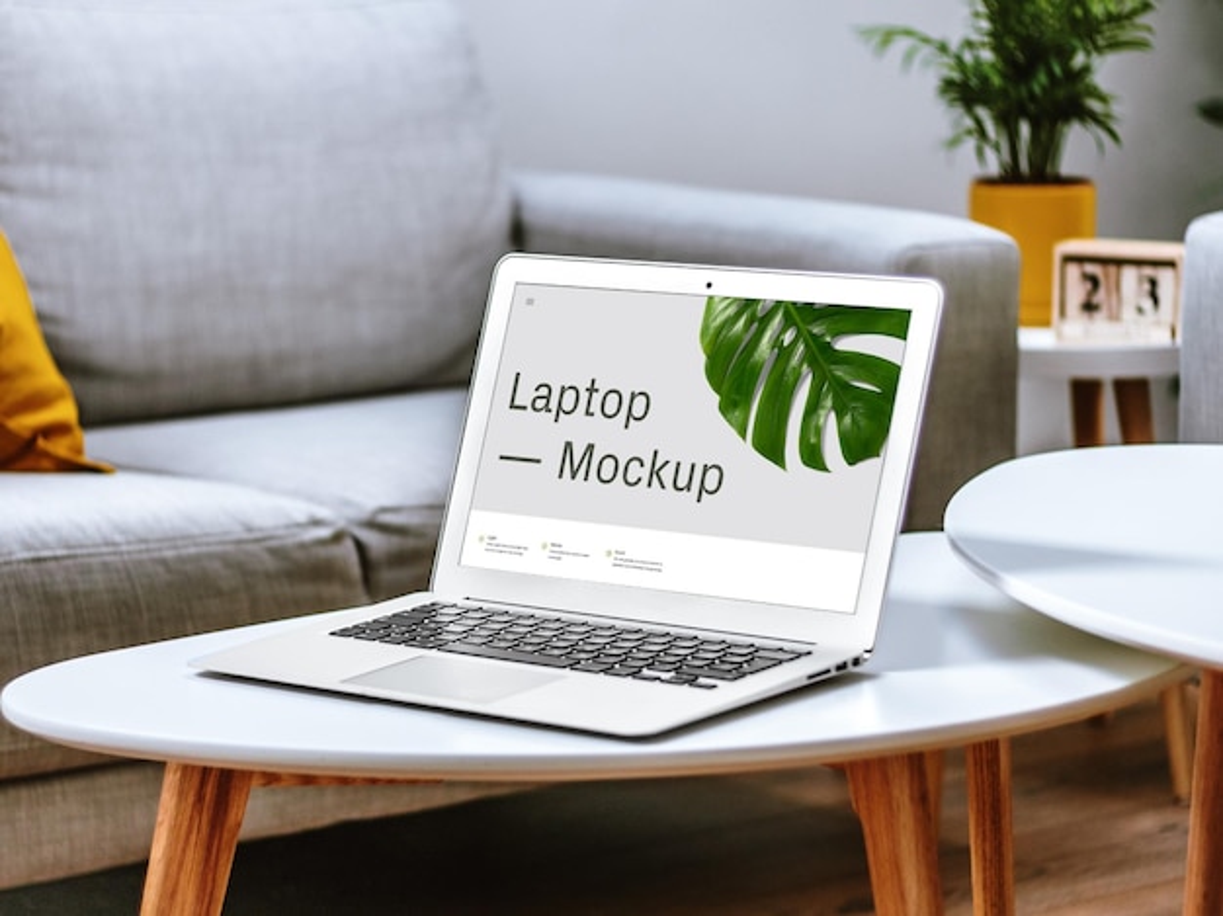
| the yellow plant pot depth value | 3.22 m |
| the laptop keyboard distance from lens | 1.81 m |
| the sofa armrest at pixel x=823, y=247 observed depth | 2.81 m |
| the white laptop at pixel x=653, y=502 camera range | 1.89 m |
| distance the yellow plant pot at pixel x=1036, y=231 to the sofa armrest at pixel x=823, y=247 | 0.49 m |
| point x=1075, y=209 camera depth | 3.22 m |
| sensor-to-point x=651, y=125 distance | 3.80 m |
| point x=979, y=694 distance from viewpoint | 1.73 m |
